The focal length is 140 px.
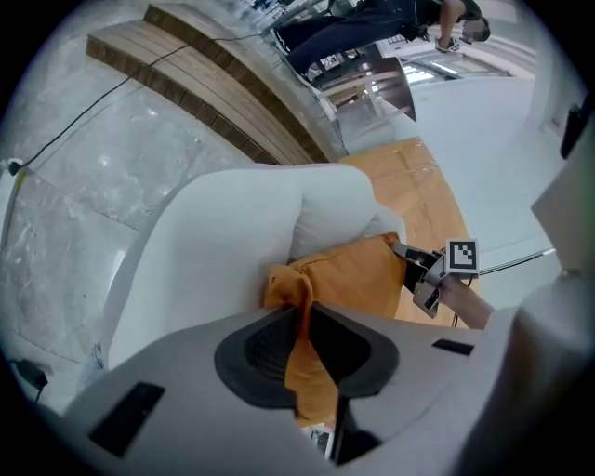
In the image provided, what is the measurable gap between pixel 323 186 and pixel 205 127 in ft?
2.08

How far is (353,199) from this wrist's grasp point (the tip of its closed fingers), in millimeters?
203

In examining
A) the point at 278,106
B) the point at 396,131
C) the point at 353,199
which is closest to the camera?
the point at 353,199

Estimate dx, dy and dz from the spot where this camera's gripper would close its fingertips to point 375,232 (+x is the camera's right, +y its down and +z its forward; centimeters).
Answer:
(18.6, -6.0, 22.5)

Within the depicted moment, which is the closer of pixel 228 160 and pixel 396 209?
pixel 228 160

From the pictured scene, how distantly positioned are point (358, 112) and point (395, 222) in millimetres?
1741

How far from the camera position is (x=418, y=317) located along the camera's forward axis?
587mm

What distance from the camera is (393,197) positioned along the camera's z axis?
0.89 metres

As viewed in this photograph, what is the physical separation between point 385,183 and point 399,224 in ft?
2.47

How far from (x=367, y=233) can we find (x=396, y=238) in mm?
78

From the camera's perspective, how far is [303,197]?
0.630 feet

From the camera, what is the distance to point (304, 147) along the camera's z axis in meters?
0.89

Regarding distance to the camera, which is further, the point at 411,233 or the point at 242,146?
the point at 411,233

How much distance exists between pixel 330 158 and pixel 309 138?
283 millimetres

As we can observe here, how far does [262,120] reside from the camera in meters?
0.60

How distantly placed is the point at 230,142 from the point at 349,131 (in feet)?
4.19

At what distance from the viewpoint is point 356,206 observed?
0.836 ft

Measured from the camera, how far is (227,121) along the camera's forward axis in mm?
448

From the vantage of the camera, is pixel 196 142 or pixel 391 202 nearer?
pixel 196 142

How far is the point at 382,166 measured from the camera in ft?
3.26

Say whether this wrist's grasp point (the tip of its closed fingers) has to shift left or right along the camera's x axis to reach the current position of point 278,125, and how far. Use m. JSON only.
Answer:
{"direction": "left", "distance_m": 0.132}

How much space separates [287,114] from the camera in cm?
68.3

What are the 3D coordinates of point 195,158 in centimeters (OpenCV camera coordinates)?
(-38.9, -28.9, 41.9)

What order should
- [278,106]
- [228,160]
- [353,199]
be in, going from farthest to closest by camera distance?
[278,106] > [228,160] > [353,199]

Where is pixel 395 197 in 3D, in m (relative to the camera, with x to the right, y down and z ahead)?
(0.690, -0.272, 0.878)

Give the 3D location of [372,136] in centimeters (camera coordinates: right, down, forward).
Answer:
(68.3, -93.2, 107.1)
